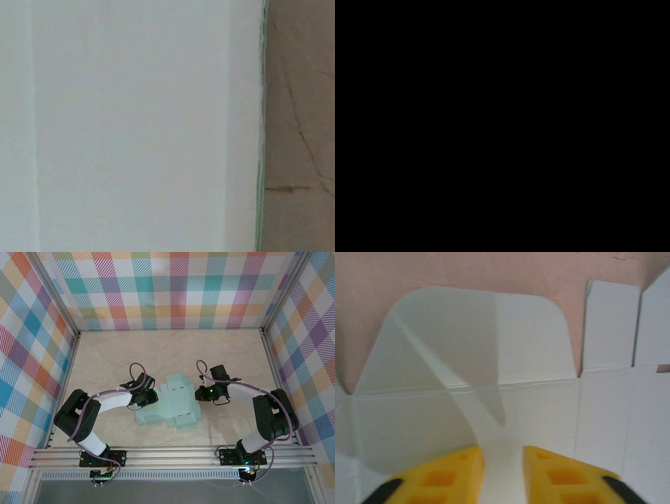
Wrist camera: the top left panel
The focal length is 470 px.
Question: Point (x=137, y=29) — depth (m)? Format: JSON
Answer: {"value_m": 0.14}

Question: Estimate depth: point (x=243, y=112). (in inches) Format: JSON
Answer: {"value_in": 5}

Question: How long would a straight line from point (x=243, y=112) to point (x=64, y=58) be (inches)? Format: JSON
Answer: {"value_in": 3}

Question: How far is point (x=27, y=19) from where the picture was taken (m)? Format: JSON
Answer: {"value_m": 0.18}

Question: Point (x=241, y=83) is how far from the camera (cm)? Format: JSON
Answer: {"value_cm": 12}

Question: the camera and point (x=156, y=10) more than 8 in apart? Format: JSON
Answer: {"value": false}

